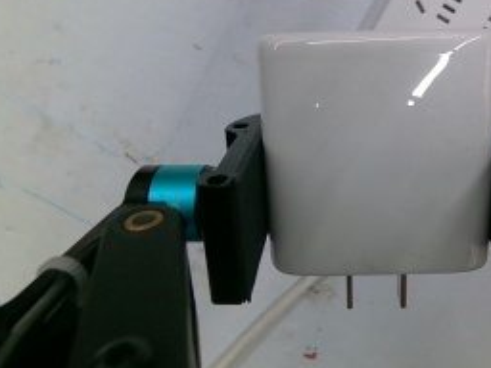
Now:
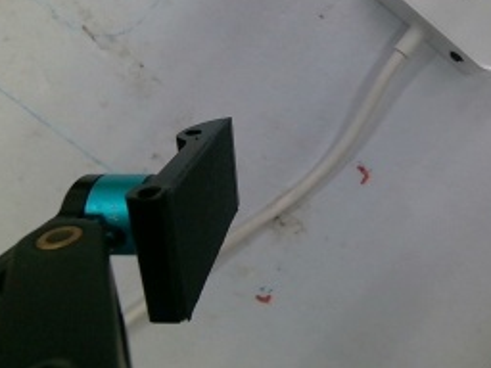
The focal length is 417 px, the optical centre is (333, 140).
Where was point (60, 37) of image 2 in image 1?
[109, 165]
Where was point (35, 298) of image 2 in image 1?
on the gripper
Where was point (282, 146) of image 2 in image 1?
hidden
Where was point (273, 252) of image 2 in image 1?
[312, 316]
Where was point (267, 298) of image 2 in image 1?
[313, 354]
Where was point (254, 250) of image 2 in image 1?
[295, 316]
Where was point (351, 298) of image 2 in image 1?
[386, 346]
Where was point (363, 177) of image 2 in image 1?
hidden
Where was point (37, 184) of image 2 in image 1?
hidden
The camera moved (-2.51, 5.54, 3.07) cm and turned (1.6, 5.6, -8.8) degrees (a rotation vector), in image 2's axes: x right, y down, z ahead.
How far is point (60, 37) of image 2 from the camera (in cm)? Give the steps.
In image 1: (109, 165)
Lens distortion: small
With the camera's turn undone = (109, 165) rotated by (-1.6, -5.6, 8.8) degrees = (51, 139)
Parallax in y = 139 - 37 = 102 px
Pixels from centre = 139 - 140 = -1 px
Depth = (focal length * move down - pixels from centre * move ahead) / parallax = (417 * 5.54 - (-1) * 3.07) / 102 = (2310.18 - (-3.07)) / 102 = 2313.25 / 102 = 22.7 cm
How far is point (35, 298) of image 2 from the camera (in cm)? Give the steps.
In image 1: it moves with the camera, so can't triangulate
Estimated depth ≈ 5.5 cm
